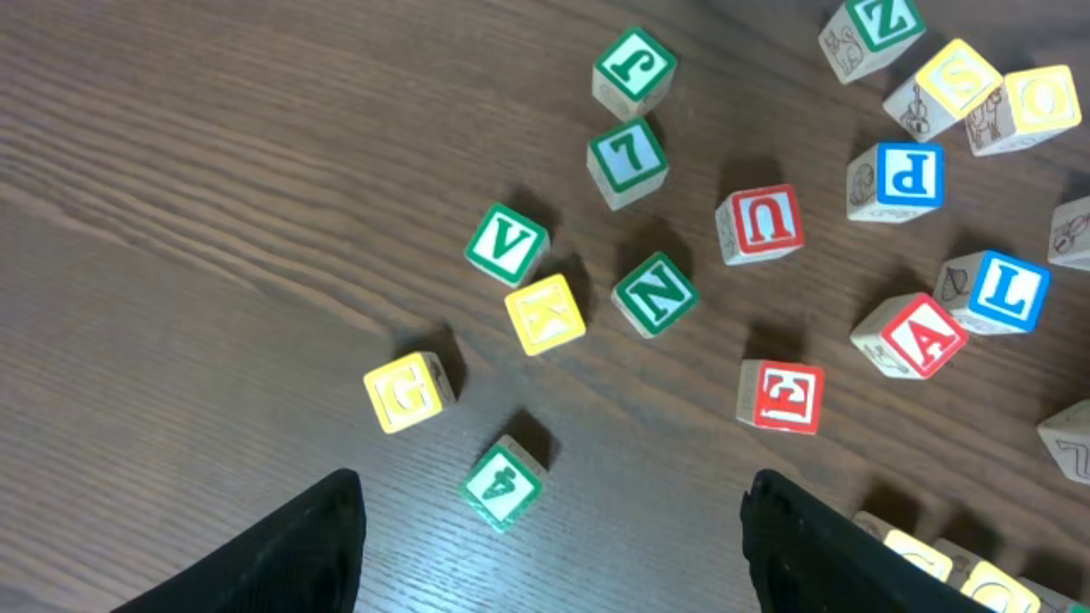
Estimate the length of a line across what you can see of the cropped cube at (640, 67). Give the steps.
Physical size ≈ 3.9 cm
Edge pixels: (604, 104), (662, 46)
Apparent size = sqrt((662 - 604)^2 + (104 - 46)^2) = 82 px
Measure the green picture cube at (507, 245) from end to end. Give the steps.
Physical size ≈ 3.1 cm
Edge pixels: (491, 274), (525, 217)
Apparent size = sqrt((525 - 491)^2 + (274 - 217)^2) = 66 px
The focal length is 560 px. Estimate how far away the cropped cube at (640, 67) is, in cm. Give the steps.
Depth = focal length * physical size / apparent size = 560 * 3.9 / 82 = 26.6 cm
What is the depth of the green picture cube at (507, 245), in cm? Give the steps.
Depth = focal length * physical size / apparent size = 560 * 3.1 / 66 = 26.3 cm
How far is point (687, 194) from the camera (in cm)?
29.0
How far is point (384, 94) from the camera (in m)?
0.305
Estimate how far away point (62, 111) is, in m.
0.314
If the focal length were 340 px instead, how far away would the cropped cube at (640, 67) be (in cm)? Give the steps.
Depth = focal length * physical size / apparent size = 340 * 3.9 / 82 = 16.2 cm
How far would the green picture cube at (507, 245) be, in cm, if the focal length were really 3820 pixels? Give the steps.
Depth = focal length * physical size / apparent size = 3820 * 3.1 / 66 = 179.4 cm
